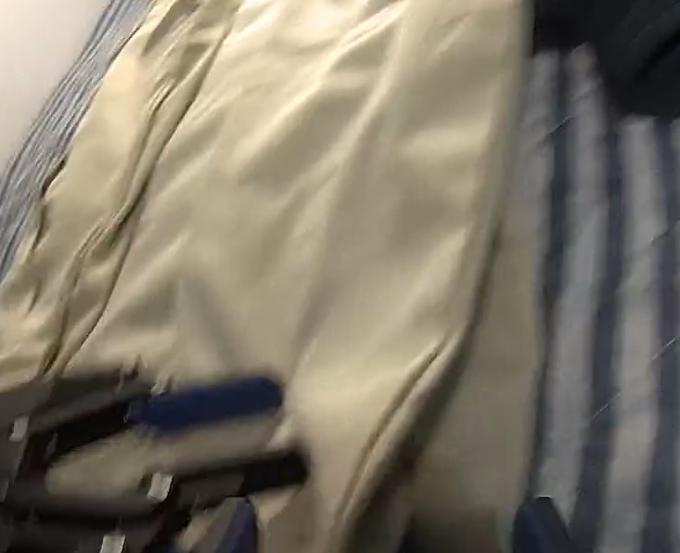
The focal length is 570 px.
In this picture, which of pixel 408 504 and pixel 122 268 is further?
pixel 122 268

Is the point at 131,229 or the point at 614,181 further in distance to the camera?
the point at 131,229

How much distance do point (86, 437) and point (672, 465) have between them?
166 mm

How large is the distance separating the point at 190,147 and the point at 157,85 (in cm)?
11.4

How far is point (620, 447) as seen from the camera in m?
0.12

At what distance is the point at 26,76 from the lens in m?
0.68

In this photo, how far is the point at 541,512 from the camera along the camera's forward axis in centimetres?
9.6

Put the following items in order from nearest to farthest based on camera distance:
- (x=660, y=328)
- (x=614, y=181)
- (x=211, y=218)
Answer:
(x=660, y=328)
(x=614, y=181)
(x=211, y=218)

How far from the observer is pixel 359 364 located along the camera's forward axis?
15.9 centimetres

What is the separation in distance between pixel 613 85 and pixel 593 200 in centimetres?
5.3

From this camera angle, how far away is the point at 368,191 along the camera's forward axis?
7.08 inches

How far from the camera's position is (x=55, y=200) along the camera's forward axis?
39.3 centimetres

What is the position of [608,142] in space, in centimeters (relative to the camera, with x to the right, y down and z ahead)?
(8.7, -4.7, 17.1)

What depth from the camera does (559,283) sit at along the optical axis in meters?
0.16

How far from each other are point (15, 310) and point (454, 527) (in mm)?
339

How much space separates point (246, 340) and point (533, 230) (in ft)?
0.35

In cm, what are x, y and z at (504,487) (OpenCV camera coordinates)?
(4.2, 5.4, 13.5)

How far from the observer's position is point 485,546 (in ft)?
0.43

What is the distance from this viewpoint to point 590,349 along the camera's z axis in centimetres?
14.1

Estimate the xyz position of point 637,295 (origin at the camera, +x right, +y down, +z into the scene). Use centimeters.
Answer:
(8.1, 0.3, 14.1)

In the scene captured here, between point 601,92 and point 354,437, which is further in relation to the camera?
point 601,92

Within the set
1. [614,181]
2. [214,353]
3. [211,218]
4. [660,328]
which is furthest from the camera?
[211,218]

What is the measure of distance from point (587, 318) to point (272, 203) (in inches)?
5.50
